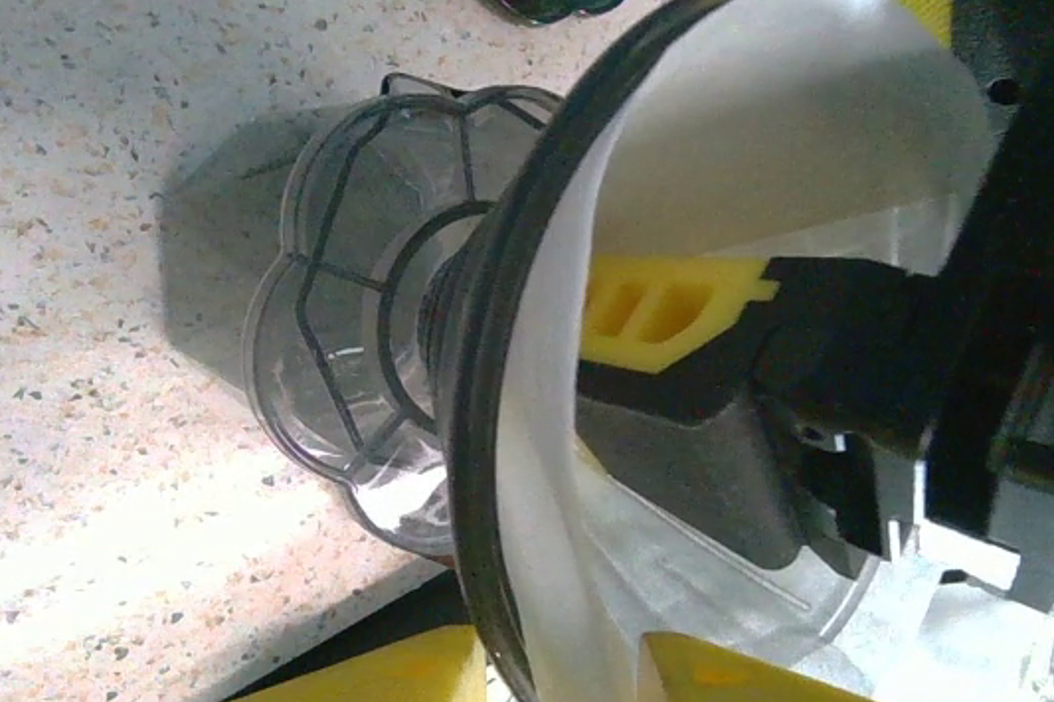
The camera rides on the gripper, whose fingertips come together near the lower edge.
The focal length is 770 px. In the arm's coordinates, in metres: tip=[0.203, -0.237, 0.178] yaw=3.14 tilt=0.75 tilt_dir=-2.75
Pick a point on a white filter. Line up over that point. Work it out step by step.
White filter: pixel (807, 125)
Where the gripper would land: (560, 669)
Gap right in the image ≈ 0.046 m
Gap up in the image ≈ 0.066 m
Image right, in the arm's axes = (cos(yaw), sin(yaw)) = (cos(3.14), sin(3.14)) = (-1.000, 0.002)
Image up, in the arm's axes = (-sin(yaw), cos(yaw)) = (-0.002, -1.000)
Move = gap right × image right + gap up × image up = 0.046 × (-1.000, 0.002) + 0.066 × (-0.002, -1.000) = (-0.046, -0.066) m
New position = tip + move = (0.203, -0.237) + (-0.046, -0.066) = (0.157, -0.303) m
Distance to move = √((-0.046)² + (-0.066)²) = 0.080 m
Already lined up (within 0.02 m)? 0.080 ≥ 0.02, so no
